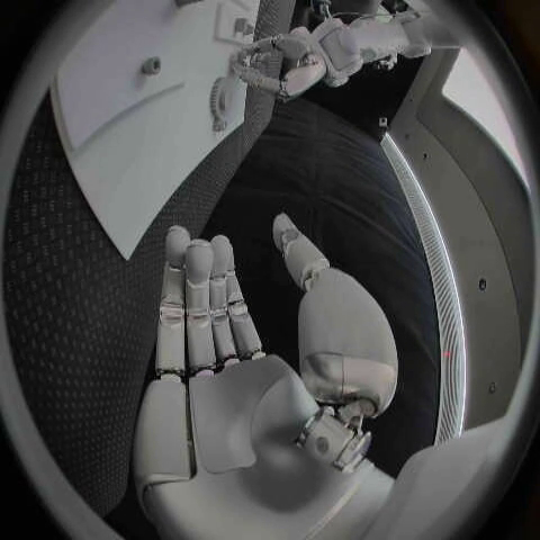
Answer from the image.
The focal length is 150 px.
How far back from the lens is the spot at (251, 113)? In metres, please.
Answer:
0.37 metres from the camera.
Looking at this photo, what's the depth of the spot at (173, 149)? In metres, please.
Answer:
Depth: 0.15 metres.
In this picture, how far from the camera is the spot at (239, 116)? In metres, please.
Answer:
0.29 metres from the camera.
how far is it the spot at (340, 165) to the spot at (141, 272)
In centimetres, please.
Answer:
That's roughly 176 centimetres.
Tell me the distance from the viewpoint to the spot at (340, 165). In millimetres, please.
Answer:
The spot at (340, 165) sits about 1359 millimetres away.
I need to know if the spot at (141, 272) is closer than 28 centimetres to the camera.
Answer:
yes
